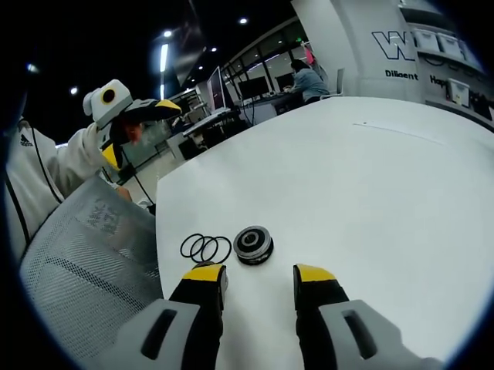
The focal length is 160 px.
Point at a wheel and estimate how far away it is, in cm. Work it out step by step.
Location: (254, 243)
Edge pixels: (236, 254), (271, 236)
Apparent size = sqrt((271 - 236)^2 + (254 - 236)^2) = 39 px
Actual size: about 4.0 cm
Distance = focal length * actual size / apparent size = 160 * 4.0 / 39 = 16.4 cm
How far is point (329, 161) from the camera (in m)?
0.273
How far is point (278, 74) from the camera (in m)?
3.263
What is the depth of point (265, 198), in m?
0.250
